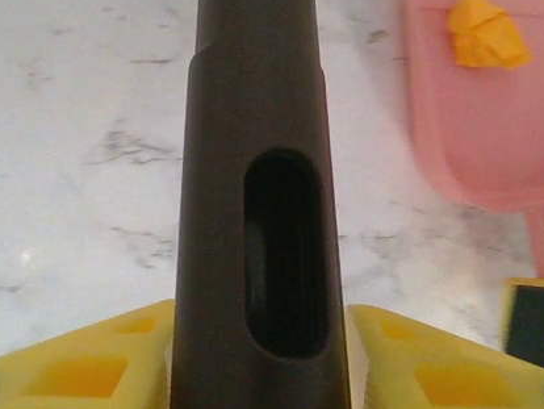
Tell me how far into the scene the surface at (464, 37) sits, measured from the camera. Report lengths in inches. Roughly 10.5 inches.
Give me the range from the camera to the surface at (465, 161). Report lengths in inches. Approximately 11.6 inches.
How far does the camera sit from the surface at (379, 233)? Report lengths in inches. Roughly 10.7 inches.
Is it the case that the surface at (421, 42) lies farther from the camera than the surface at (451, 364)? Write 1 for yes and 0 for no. 1
